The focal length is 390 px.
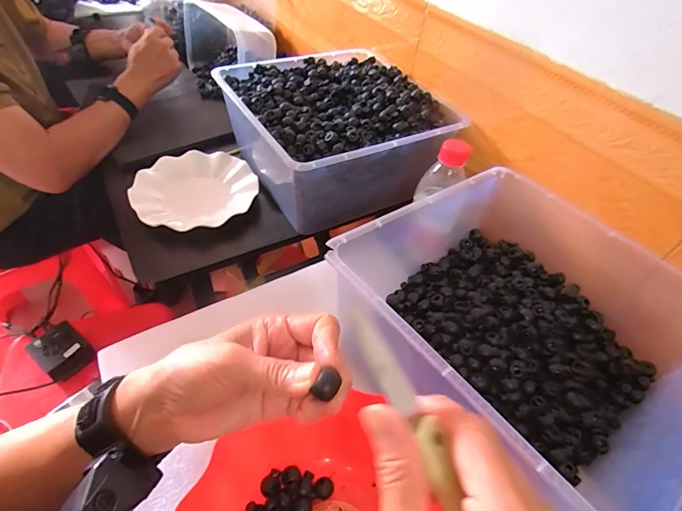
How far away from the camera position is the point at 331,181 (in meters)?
0.509

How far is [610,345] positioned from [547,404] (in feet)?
0.383

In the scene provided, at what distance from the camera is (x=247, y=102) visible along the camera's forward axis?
1.790 feet

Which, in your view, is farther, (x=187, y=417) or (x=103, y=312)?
(x=103, y=312)

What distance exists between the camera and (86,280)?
0.937 metres

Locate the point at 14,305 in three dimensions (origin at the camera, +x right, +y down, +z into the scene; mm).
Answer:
(-1062, 163, 1257)

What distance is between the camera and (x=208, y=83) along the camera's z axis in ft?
2.681

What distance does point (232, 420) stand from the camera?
0.244m

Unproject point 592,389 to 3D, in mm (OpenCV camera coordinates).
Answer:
(270, 144, 416)

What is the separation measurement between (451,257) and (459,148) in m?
0.143

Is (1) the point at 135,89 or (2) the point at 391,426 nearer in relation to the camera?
(2) the point at 391,426

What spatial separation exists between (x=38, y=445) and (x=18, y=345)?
0.597 meters

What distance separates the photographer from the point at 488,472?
0.158m

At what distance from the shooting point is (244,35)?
72.9 cm

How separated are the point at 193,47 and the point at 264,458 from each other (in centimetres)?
84.7

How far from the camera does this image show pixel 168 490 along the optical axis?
0.338m

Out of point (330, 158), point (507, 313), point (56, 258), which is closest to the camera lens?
point (507, 313)

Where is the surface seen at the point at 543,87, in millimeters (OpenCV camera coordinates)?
(244, -202, 465)

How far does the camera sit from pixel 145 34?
0.702 m

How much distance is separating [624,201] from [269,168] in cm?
48.7

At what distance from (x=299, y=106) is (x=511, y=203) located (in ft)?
1.063

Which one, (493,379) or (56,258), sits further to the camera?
(56,258)

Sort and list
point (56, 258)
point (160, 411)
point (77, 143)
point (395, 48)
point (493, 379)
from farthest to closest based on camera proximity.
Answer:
point (56, 258) > point (395, 48) > point (77, 143) > point (493, 379) > point (160, 411)
